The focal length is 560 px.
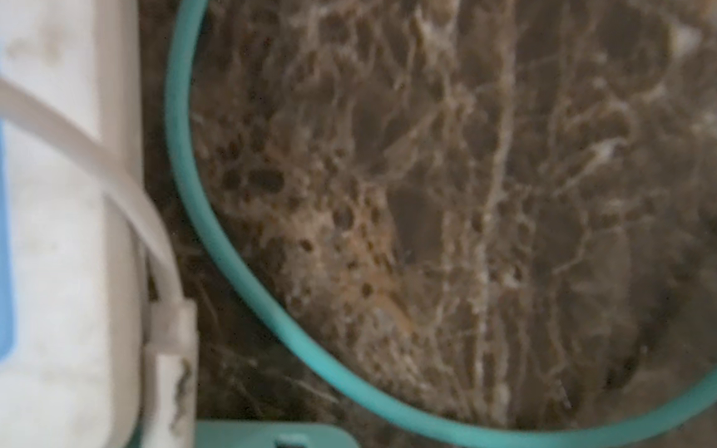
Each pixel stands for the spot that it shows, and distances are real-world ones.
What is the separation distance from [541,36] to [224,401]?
0.08m

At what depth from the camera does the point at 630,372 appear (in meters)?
0.11

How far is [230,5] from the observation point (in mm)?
88

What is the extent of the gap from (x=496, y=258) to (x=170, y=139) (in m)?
0.06

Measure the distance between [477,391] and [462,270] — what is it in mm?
20

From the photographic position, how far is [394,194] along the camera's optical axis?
0.320ft

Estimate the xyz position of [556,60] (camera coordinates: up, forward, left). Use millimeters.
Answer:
(24, 106, -30)

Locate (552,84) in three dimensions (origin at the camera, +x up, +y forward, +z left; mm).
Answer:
(20, 106, -30)

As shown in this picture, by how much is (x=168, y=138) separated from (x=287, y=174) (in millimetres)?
20

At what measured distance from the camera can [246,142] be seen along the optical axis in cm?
8.9

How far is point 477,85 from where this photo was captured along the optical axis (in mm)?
102

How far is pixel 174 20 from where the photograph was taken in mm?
85

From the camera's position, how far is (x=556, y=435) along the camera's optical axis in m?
0.10

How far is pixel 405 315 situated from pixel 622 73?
52 millimetres

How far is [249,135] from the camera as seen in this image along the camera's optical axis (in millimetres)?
89

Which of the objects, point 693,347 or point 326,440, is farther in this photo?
point 693,347

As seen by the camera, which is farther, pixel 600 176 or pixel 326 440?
pixel 600 176

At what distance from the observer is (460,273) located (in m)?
0.10

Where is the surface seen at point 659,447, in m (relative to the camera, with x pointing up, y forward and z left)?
(-0.040, 0.116, -0.054)

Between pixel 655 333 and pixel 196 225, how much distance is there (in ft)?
0.28
